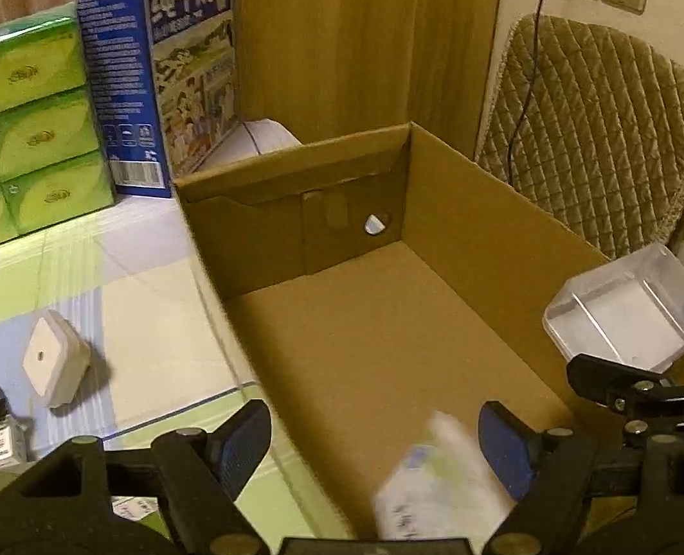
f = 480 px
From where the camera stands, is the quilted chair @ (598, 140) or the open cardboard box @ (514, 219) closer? open cardboard box
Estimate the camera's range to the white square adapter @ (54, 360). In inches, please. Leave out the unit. 12.2
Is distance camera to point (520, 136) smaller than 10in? No.
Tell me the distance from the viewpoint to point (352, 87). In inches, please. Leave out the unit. 29.8
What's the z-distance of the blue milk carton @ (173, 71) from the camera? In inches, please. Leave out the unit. 19.2
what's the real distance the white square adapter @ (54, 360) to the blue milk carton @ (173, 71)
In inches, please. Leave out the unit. 13.5
